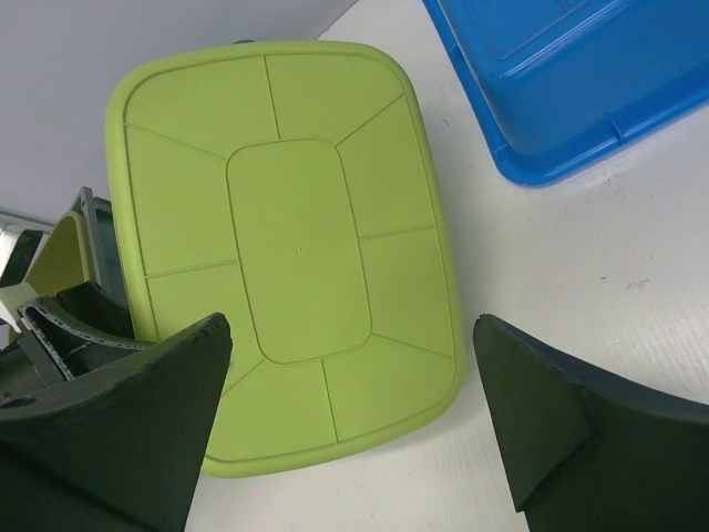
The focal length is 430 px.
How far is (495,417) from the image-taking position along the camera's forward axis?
0.410 feet

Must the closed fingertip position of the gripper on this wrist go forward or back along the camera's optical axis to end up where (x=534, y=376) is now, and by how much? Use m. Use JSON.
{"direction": "back", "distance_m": 0.050}

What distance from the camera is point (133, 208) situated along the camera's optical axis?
293mm

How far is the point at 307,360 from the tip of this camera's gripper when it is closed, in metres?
0.176

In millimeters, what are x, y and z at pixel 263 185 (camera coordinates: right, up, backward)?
(-67, 60, -312)

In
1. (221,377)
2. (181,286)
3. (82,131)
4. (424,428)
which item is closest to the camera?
(221,377)

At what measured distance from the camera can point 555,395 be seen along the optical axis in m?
0.089

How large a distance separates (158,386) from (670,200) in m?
0.391

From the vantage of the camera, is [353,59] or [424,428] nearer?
[353,59]

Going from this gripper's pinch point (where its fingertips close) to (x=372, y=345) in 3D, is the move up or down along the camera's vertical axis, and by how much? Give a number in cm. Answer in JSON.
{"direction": "down", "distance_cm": 4.0}

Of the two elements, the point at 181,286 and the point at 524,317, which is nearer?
the point at 181,286

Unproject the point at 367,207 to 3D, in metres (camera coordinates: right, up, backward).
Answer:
(0.008, 0.046, -0.326)

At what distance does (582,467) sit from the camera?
0.259ft

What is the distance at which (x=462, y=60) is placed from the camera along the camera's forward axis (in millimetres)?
466

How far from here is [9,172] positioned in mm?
817

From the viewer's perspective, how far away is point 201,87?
1.006 ft

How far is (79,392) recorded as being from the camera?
79 mm

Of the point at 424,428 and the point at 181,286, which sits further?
the point at 424,428

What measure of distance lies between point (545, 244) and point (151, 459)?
14.77 inches

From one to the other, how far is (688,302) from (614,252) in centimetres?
6.3

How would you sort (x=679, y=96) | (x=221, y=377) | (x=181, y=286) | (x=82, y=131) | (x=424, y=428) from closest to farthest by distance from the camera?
1. (x=221, y=377)
2. (x=181, y=286)
3. (x=679, y=96)
4. (x=424, y=428)
5. (x=82, y=131)

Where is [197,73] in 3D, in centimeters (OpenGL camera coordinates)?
(-11.4, 14.0, -30.7)

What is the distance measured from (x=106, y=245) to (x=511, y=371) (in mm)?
681

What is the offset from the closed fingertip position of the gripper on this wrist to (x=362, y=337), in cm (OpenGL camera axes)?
(0.6, -3.4, -17.5)

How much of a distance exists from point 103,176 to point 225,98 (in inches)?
28.17

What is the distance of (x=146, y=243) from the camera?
0.292 metres

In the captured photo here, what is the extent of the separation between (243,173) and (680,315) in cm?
34.1
